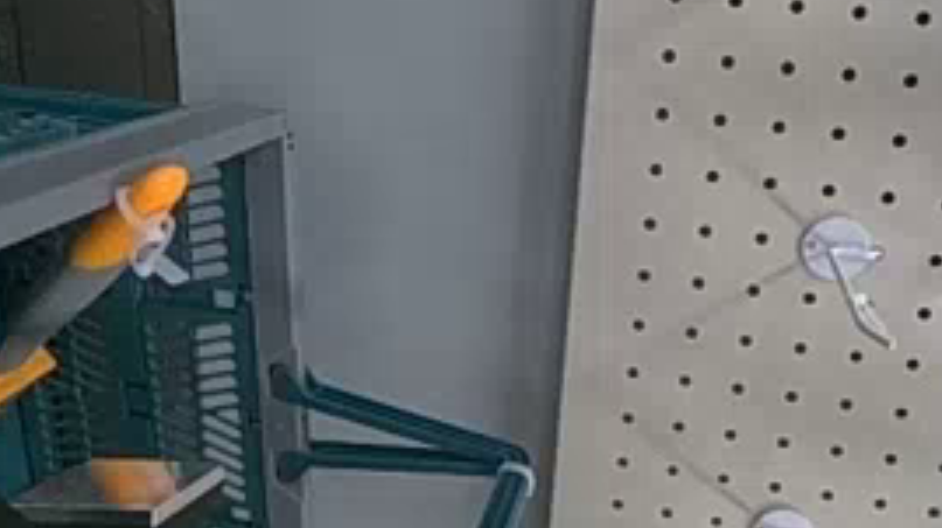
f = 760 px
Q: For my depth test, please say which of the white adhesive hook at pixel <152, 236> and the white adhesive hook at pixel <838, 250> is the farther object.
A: white adhesive hook at pixel <838, 250>
